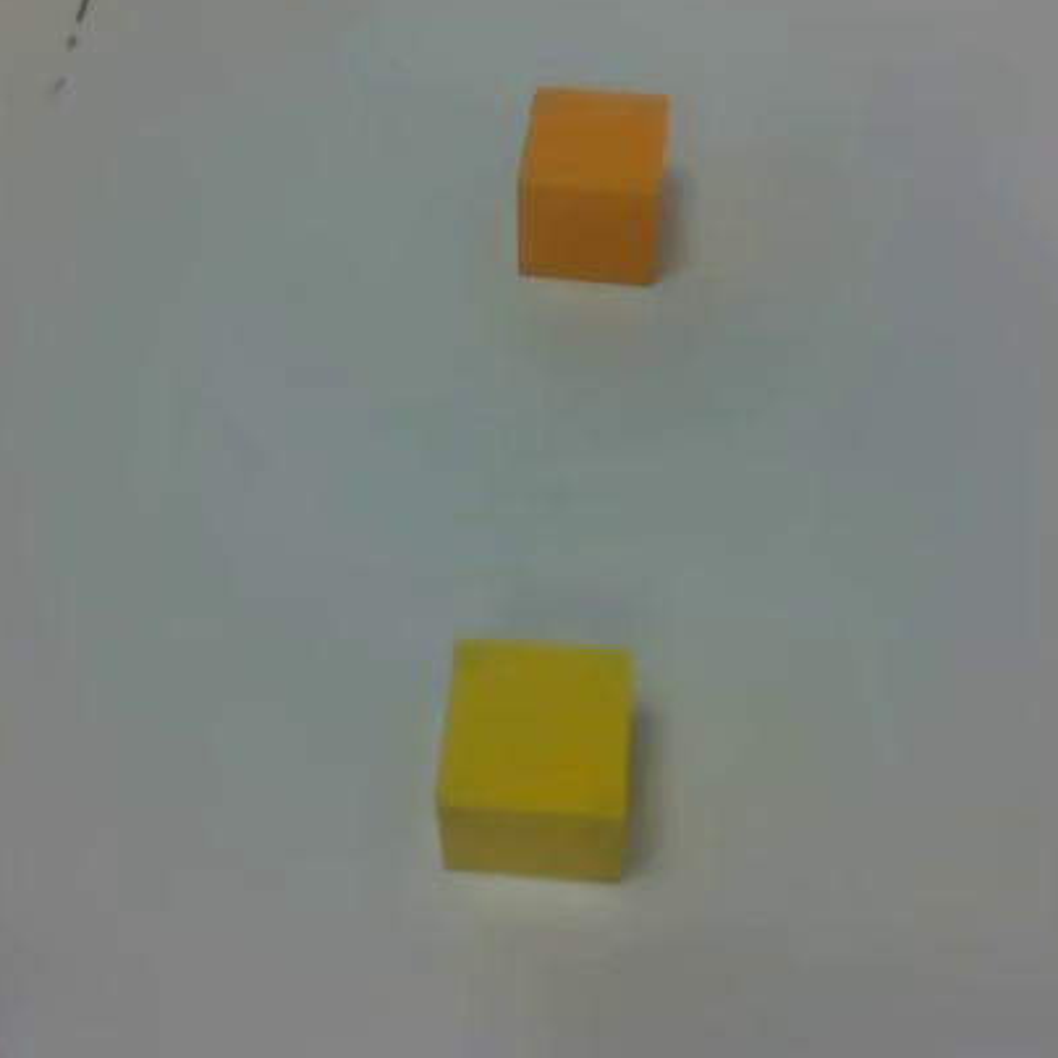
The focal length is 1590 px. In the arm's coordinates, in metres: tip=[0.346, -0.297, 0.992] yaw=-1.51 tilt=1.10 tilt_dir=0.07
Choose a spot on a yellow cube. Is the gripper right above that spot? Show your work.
Yellow cube: pixel (535, 760)
Going straight down, the gripper lands: below the image
Offset right in the image ≈ 0.014 m
Offset up in the image ≈ 0.086 m
Image right, in the arm's axes = (cos(yaw), sin(yaw)) = (cos(-1.51), sin(-1.51)) = (0.061, -0.998)
Image up, in the arm's axes = (-sin(yaw), cos(yaw)) = (0.998, 0.061)
Move = offset right × image right + offset up × image up = 0.014 × (0.061, -0.998) + 0.086 × (0.998, 0.061) = (0.087, -0.009) m
New position = tip + move = (0.346, -0.297) + (0.087, -0.009) = (0.433, -0.306) m
Length of the move = √(0.087² + (-0.009)²) = 0.087 m
Lined up (within 0.02 m)? 0.087 ≥ 0.02, so no
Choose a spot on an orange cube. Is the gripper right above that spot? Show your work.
Orange cube: pixel (595, 184)
Going straight down, the gripper lands: below the image
Offset right in the image ≈ 0.035 m
Offset up in the image ≈ 0.228 m
Image right, in the arm's axes = (cos(yaw), sin(yaw)) = (cos(-1.51), sin(-1.51)) = (0.061, -0.998)
Image up, in the arm's axes = (-sin(yaw), cos(yaw)) = (0.998, 0.061)
Move = offset right × image right + offset up × image up = 0.035 × (0.061, -0.998) + 0.228 × (0.998, 0.061) = (0.230, -0.021) m
New position = tip + move = (0.346, -0.297) + (0.230, -0.021) = (0.576, -0.318) m
Length of the move = √(0.230² + (-0.021)²) = 0.231 m
Lined up (within 0.02 m)? 0.231 ≥ 0.02, so no
